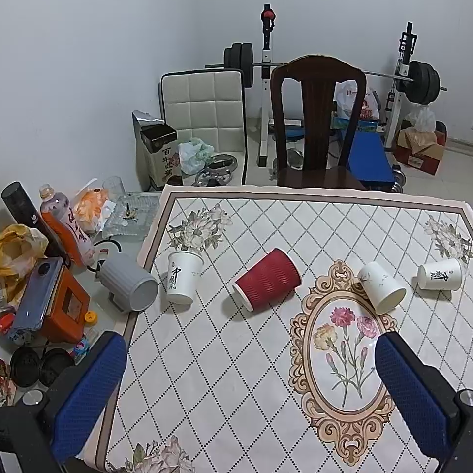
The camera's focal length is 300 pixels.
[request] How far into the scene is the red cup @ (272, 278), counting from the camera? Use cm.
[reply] approx. 53.9 cm
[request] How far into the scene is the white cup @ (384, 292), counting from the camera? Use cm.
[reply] approx. 51.1 cm
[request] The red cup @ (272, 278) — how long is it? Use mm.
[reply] approx. 112 mm
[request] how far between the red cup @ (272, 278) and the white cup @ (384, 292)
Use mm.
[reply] approx. 210 mm
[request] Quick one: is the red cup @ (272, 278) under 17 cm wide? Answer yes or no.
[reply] yes
